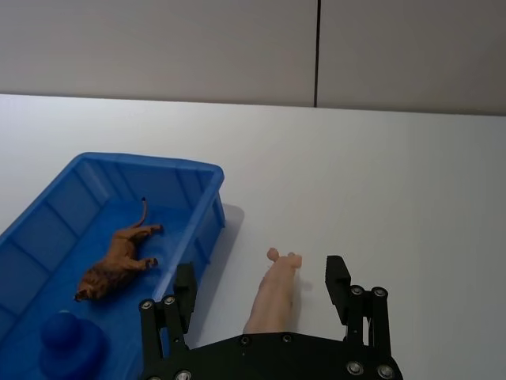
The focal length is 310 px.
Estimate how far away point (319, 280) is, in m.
0.292
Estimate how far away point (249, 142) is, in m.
0.445
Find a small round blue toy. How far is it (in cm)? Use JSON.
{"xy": [73, 352], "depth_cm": 24.1}
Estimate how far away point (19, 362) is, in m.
0.269
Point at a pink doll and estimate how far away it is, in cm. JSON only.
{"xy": [271, 312], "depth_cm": 22.8}
